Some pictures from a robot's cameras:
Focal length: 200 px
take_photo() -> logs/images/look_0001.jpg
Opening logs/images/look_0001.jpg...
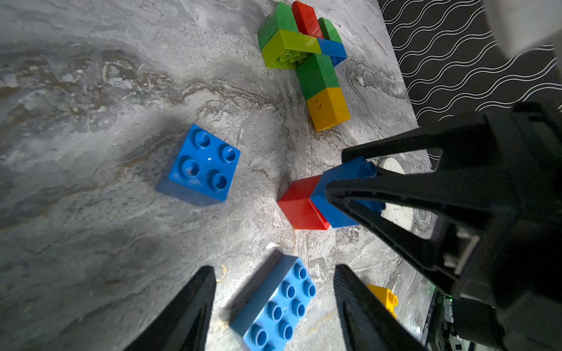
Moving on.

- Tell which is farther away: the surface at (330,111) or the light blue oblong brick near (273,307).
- the surface at (330,111)
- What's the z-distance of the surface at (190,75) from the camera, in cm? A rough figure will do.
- about 15 centimetres
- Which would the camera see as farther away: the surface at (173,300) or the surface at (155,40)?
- the surface at (155,40)
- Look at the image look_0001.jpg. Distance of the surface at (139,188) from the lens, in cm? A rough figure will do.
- about 12 centimetres
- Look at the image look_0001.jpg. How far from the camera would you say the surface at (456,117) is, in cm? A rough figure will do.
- about 11 centimetres
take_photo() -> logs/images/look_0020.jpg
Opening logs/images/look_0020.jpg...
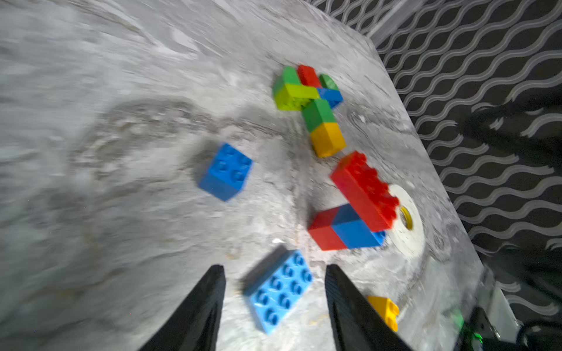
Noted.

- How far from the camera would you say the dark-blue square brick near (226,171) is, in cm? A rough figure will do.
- about 16 centimetres
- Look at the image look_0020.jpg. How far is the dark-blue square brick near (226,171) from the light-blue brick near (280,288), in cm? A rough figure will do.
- about 11 centimetres
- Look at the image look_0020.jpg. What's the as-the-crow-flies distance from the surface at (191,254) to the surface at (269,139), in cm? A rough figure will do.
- about 15 centimetres
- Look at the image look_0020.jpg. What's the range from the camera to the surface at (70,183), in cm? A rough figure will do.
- about 14 centimetres
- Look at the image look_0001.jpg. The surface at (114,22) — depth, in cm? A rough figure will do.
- about 13 centimetres
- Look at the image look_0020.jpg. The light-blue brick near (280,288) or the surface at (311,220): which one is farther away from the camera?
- the surface at (311,220)
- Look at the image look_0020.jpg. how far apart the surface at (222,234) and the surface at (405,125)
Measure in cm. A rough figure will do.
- about 60 centimetres
